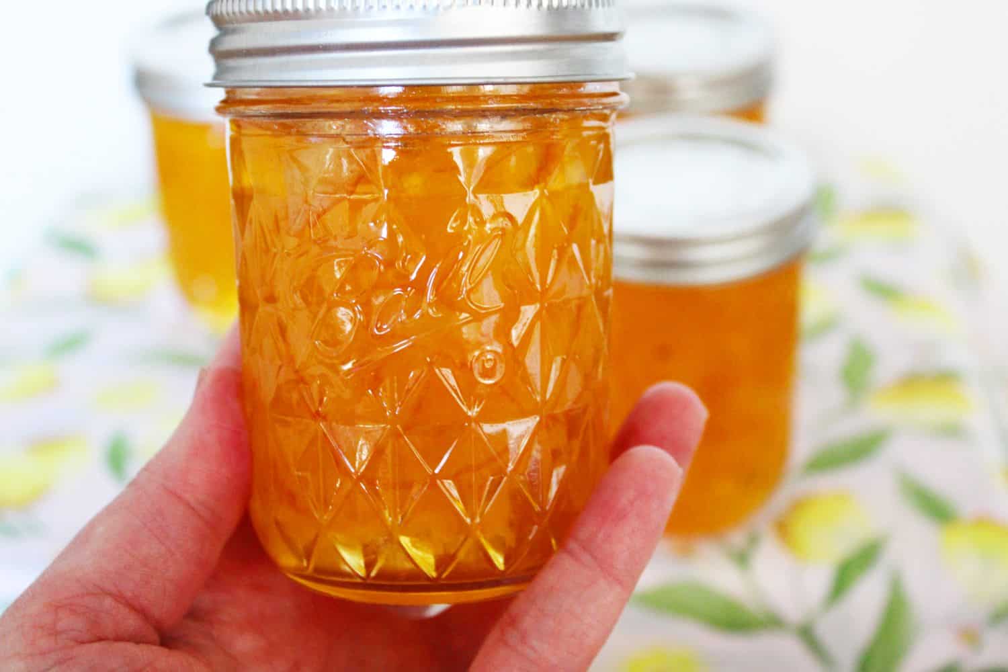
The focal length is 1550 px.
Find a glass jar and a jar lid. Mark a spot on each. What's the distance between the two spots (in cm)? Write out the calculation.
Glass jar: at (713, 298), depth ≈ 42.9 cm
Jar lid: at (707, 199), depth ≈ 44.4 cm
Gap in the image plane ≈ 2.8 cm
Depth gap = 44.4 − 42.9 = 1.5 cm
Straight-line distance = √(gap in the image plane² + depth gap²) = √(2.8² + 1.5²) = 3.2 cm
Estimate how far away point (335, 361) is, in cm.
33.3
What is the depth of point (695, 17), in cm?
62.4
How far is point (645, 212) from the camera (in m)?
0.439
